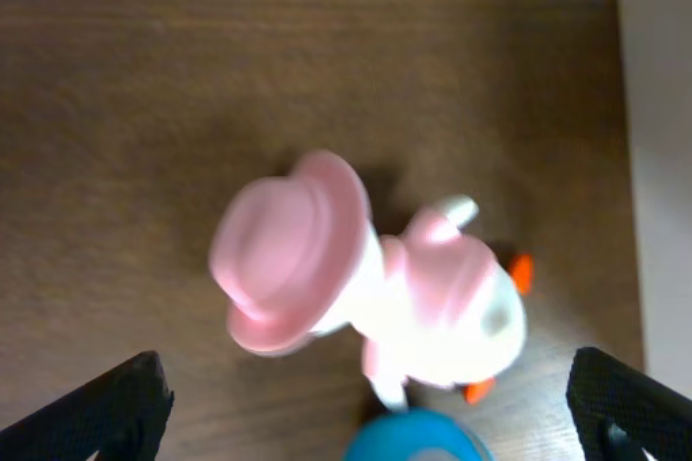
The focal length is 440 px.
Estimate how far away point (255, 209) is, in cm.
12.7
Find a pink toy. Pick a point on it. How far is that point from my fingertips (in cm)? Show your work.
Where the fingertips would meet: pixel (369, 373), depth ≈ 9.5 cm
Pink toy: pixel (418, 286), depth ≈ 14.2 cm
Forward = object depth - fingertip depth = 14.2 - 9.5 = 4.7 cm
Right of the fingertips ≈ 1.5 cm
Down from the fingertips ≈ -1.2 cm
Total distance = sqrt(forward^2 + right^2 + down^2) = sqrt(4.7^2 + 1.5^2 + (-1.2)^2) = 5.1 cm
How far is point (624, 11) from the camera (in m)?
0.19
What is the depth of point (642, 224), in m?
0.19
